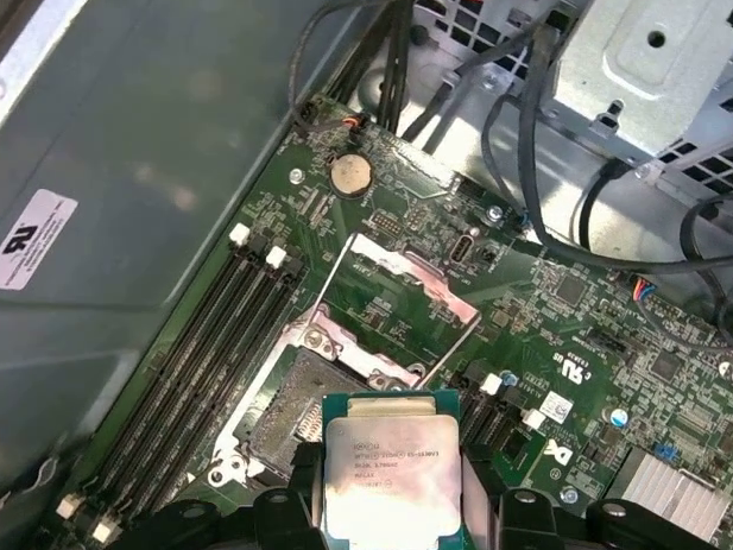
what depth is the cpu cover at [419, 276] at
No need to be exact.
Answer:
23 centimetres
If I drew a straight line from the cpu cover at [419, 276] to the spot at [569, 467], how long would it be? No need to be exact.
Answer:
12 centimetres
Determine whether the spot at [569, 467] is positioned farther from the camera than the spot at [446, 469]. Reply YES or NO.
Answer:
YES
Tell me the distance between the camera and the spot at [573, 467]. No need to be exact.
Answer:
22 centimetres
